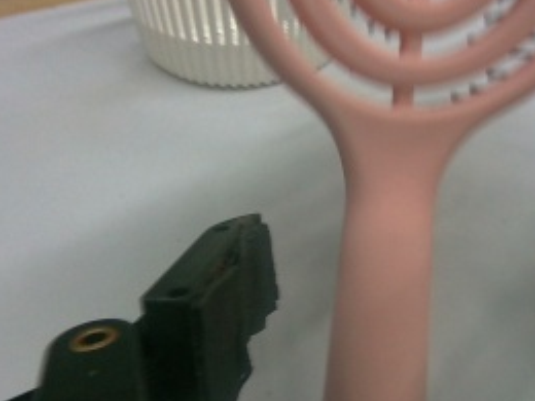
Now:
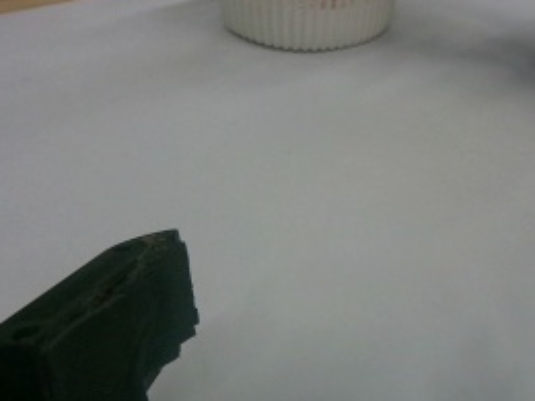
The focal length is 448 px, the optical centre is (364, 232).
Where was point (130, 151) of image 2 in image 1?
out of view
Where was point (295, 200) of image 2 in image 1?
hidden
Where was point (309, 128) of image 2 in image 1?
[212, 198]
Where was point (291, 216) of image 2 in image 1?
hidden
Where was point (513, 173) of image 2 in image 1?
[450, 260]
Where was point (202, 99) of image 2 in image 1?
[94, 159]
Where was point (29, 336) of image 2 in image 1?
on the gripper
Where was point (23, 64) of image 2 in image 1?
out of view
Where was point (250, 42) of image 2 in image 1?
[173, 75]
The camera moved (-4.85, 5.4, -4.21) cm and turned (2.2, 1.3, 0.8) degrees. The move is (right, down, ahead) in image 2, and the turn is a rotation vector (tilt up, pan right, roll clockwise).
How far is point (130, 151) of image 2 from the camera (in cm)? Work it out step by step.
In image 1: out of view, so can't triangulate
Estimated depth ≈ 23.1 cm
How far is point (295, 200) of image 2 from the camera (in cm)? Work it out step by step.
In image 1: hidden, so can't triangulate
Estimated depth ≈ 21.7 cm
